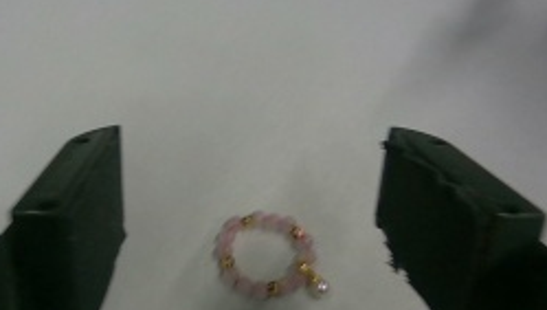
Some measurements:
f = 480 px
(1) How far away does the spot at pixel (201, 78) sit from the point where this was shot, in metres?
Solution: approximately 0.173 m
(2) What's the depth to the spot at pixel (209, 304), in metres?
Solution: approximately 0.130 m
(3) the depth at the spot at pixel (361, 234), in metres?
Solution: approximately 0.151 m
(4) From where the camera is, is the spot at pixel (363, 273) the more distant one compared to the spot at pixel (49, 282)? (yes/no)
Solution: yes
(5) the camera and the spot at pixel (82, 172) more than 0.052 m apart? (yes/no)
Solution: yes
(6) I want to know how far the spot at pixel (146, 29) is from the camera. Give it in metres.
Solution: approximately 0.181 m
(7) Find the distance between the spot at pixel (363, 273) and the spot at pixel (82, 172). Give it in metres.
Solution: approximately 0.094 m
